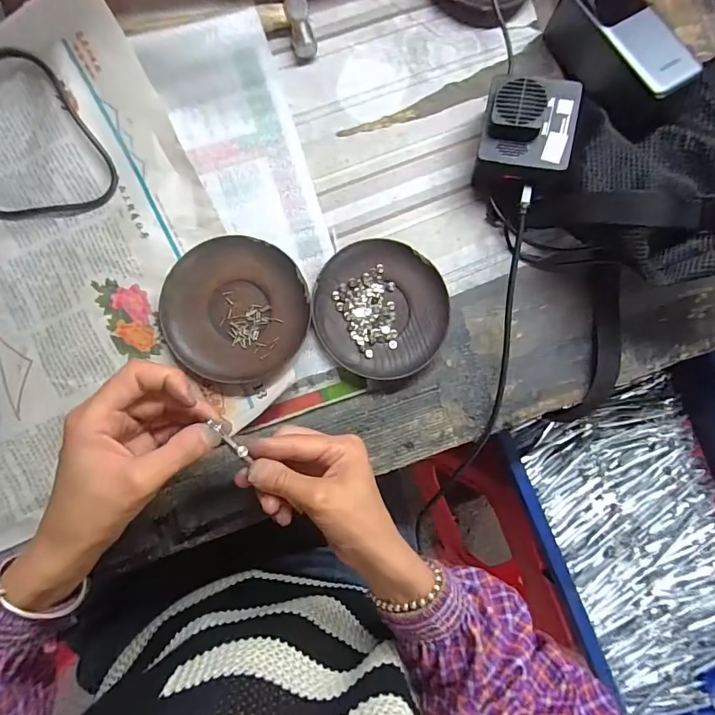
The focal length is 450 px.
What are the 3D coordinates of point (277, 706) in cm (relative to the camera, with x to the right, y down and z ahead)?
(-5.2, 22.9, 29.7)

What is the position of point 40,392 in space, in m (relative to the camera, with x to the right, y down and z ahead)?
(-0.252, 0.028, 0.361)

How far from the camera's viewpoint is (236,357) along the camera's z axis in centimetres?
37.4

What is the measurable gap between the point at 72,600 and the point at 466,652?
0.262 m

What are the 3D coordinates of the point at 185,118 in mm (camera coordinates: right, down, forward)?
(-147, -205, 388)

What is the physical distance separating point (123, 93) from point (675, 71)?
445 millimetres

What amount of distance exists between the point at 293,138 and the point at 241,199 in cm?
7.1

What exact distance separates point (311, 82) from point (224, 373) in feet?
0.875

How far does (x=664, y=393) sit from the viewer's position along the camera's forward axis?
55.4 centimetres

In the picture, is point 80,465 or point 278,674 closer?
point 80,465

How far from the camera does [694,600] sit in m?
0.557

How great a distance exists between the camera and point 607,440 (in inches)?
21.26

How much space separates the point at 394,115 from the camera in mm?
411

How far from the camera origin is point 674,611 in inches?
21.70

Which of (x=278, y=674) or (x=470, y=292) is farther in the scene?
(x=470, y=292)

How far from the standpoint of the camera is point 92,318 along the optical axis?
0.365 metres

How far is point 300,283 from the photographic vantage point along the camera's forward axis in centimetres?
37.6

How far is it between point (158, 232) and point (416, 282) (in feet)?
0.723

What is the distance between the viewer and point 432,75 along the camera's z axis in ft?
1.364

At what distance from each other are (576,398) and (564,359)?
0.121 ft

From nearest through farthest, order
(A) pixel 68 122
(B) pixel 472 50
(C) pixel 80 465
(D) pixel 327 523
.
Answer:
1. (C) pixel 80 465
2. (D) pixel 327 523
3. (A) pixel 68 122
4. (B) pixel 472 50

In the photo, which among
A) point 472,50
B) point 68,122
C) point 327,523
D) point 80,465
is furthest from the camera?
point 472,50

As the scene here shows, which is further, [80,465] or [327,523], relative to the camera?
[327,523]
